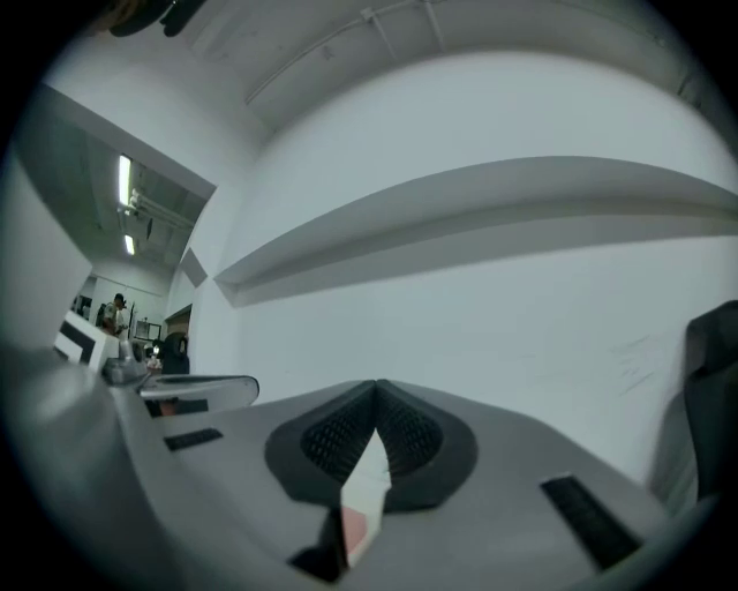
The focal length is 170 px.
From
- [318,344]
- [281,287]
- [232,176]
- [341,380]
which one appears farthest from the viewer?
[232,176]

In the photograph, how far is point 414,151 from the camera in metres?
0.35

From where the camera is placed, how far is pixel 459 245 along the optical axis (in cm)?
41.2

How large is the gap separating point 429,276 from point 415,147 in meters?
0.34

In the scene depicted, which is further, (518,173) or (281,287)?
(281,287)

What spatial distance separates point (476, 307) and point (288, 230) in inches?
22.19

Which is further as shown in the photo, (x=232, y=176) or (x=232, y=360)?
(x=232, y=176)

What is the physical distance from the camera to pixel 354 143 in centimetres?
47.7

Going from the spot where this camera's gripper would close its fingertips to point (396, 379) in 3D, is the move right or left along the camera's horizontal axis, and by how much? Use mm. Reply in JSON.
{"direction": "right", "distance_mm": 60}

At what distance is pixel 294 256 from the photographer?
2.116ft

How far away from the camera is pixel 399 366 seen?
0.41 m

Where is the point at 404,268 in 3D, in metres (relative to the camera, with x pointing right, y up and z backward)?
(0.080, 0.072, -0.465)

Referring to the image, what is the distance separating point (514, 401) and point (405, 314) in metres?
0.33

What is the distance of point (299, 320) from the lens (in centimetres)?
59.6

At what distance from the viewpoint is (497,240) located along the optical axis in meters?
0.37

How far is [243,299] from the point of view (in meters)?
0.84

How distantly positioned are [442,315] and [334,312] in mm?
316

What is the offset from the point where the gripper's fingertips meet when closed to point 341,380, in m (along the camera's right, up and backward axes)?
(-0.088, -0.194, -0.362)

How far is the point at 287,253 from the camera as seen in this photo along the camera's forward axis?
618 mm

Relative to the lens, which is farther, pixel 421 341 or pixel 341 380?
pixel 341 380

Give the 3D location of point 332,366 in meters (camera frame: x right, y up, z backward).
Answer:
(-0.126, -0.215, -0.492)

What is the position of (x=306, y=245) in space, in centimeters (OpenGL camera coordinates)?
(-24.0, 17.4, -57.3)

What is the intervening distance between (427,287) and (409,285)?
4.6 cm

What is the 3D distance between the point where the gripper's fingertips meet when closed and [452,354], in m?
0.33

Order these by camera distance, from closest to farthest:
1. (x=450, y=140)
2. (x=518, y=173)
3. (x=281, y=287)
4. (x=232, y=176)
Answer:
1. (x=518, y=173)
2. (x=450, y=140)
3. (x=281, y=287)
4. (x=232, y=176)

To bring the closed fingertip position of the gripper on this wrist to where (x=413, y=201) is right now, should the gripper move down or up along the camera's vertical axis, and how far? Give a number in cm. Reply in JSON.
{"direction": "up", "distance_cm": 28.6}

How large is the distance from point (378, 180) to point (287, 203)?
374 mm
